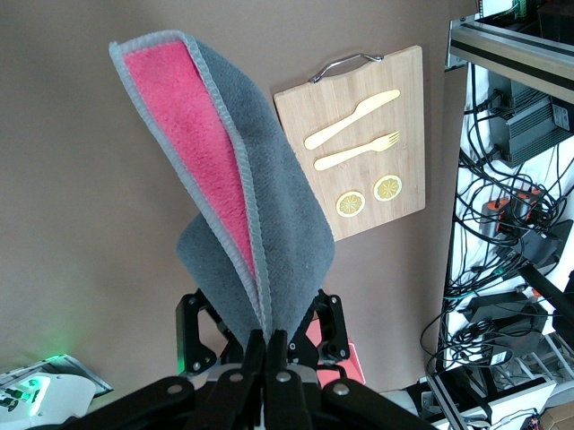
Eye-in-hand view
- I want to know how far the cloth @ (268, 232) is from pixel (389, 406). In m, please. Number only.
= 0.093
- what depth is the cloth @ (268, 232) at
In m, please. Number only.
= 0.170
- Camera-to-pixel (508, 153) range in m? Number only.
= 0.681
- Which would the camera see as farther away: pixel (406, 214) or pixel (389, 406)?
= pixel (406, 214)
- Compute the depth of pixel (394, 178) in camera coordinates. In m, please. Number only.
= 0.687
